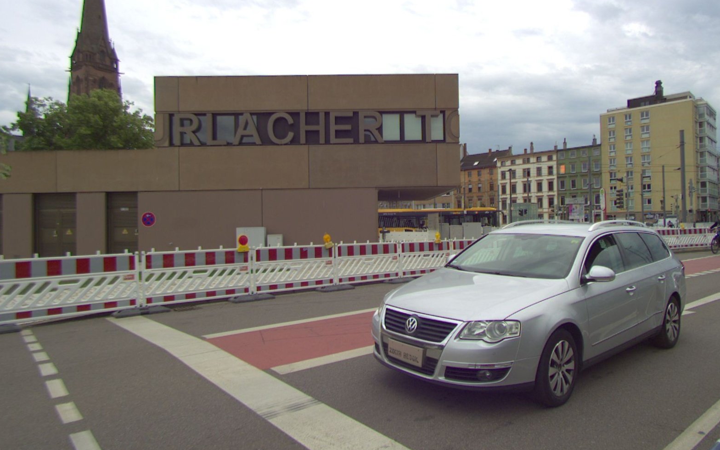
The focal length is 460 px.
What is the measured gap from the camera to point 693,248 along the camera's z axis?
22.0 metres

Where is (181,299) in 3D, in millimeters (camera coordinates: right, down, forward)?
(-3365, 1339, 8662)

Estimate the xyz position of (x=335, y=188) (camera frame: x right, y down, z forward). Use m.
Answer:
(-1.01, -1.47, 19.15)

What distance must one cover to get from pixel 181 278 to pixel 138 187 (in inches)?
296

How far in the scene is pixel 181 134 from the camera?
20805mm

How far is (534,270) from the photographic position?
18.8ft

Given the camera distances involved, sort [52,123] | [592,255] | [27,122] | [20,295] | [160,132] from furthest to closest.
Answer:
1. [52,123]
2. [27,122]
3. [160,132]
4. [20,295]
5. [592,255]

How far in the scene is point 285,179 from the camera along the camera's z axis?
19.1 m

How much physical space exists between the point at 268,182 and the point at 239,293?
10270 millimetres

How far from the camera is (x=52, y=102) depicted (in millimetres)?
64336

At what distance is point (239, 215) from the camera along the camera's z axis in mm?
19072

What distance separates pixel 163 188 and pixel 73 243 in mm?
4477

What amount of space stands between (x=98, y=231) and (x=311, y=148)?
942 centimetres

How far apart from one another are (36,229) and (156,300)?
14.8 meters

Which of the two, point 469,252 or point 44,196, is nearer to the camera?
point 469,252

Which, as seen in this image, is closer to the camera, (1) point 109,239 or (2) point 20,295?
(2) point 20,295

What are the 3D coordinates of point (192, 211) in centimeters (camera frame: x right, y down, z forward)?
(-696, -55, 1906)

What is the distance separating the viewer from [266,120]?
19336mm

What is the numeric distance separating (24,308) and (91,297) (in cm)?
113

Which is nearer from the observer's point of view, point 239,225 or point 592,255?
point 592,255

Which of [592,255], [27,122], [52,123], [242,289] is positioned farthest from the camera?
[52,123]

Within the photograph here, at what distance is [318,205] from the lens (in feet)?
62.7

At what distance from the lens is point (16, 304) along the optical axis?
8886 millimetres
